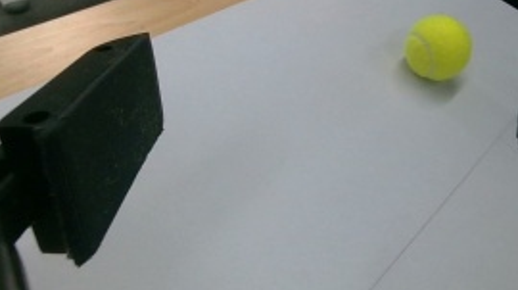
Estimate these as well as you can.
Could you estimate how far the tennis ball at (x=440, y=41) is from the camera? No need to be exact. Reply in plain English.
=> In camera coordinates, the tennis ball at (x=440, y=41) has a depth of 40cm.
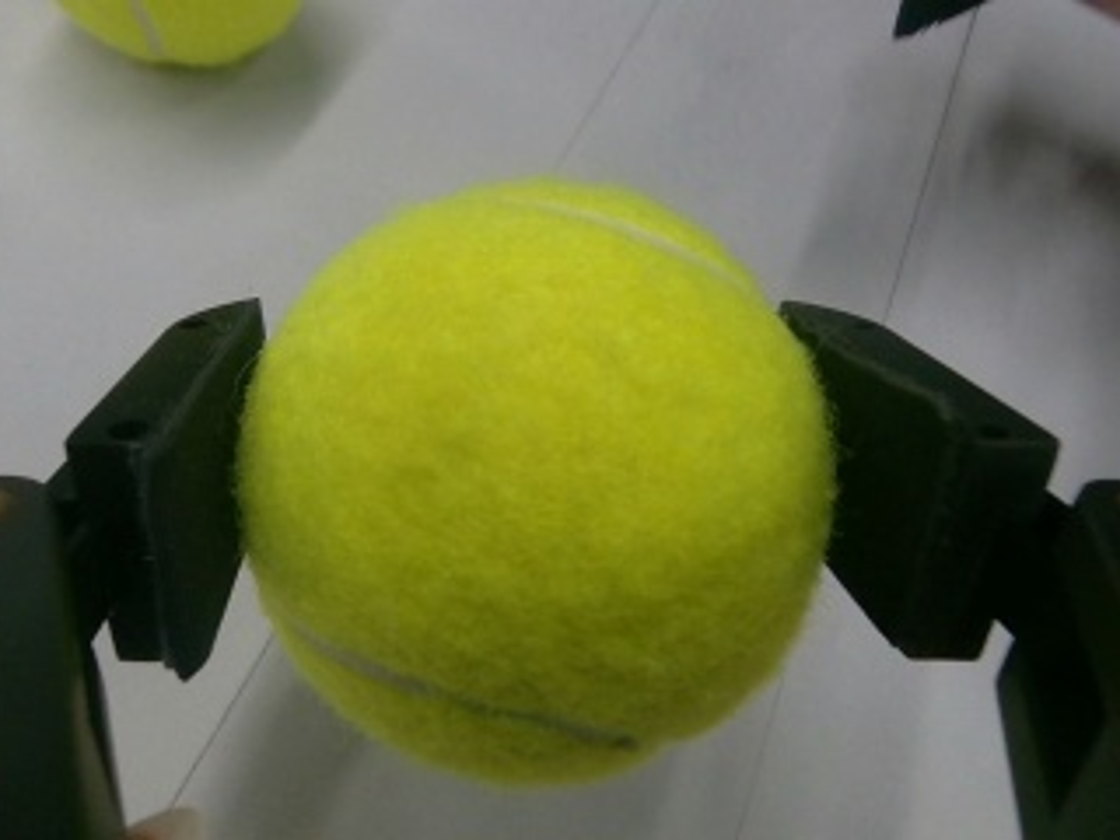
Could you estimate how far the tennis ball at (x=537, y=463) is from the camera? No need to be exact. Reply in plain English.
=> In camera coordinates, the tennis ball at (x=537, y=463) has a depth of 7cm.
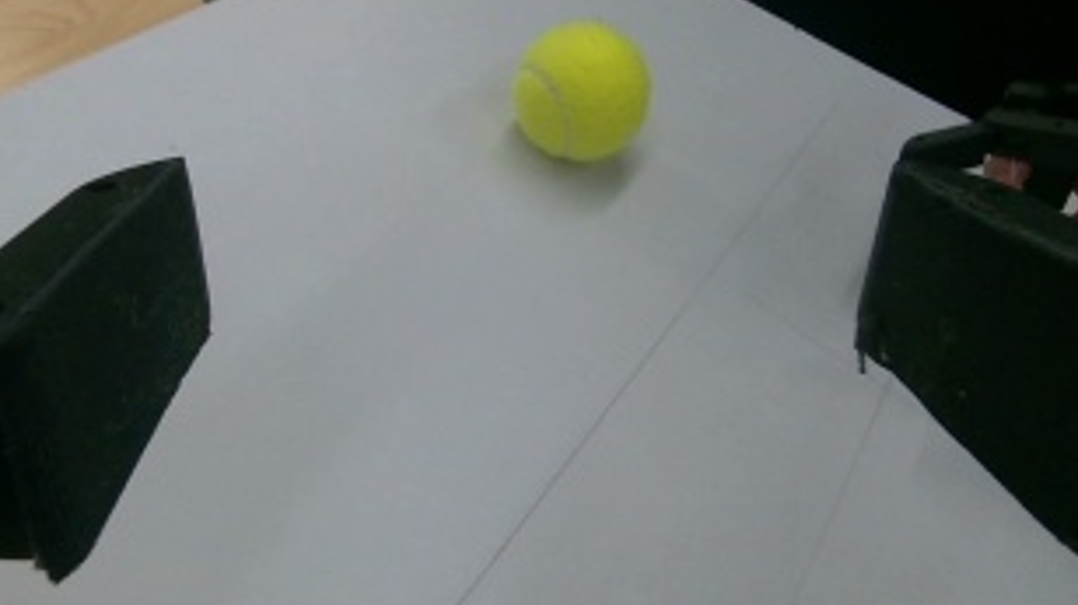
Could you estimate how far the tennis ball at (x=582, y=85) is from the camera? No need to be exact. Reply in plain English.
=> In camera coordinates, the tennis ball at (x=582, y=85) has a depth of 35cm.
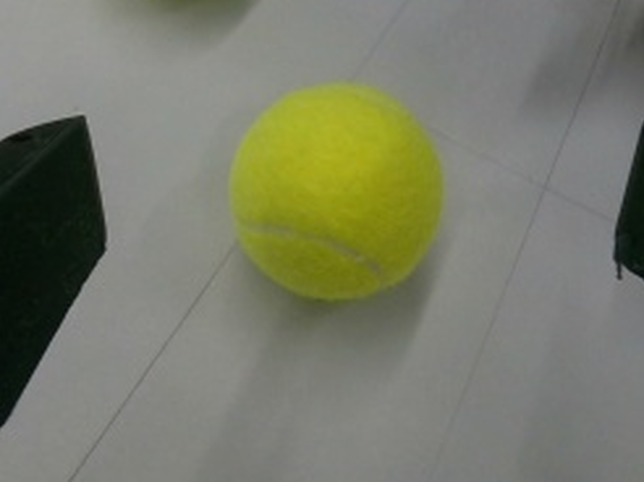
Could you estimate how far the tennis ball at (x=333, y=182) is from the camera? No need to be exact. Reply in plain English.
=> In camera coordinates, the tennis ball at (x=333, y=182) has a depth of 15cm.
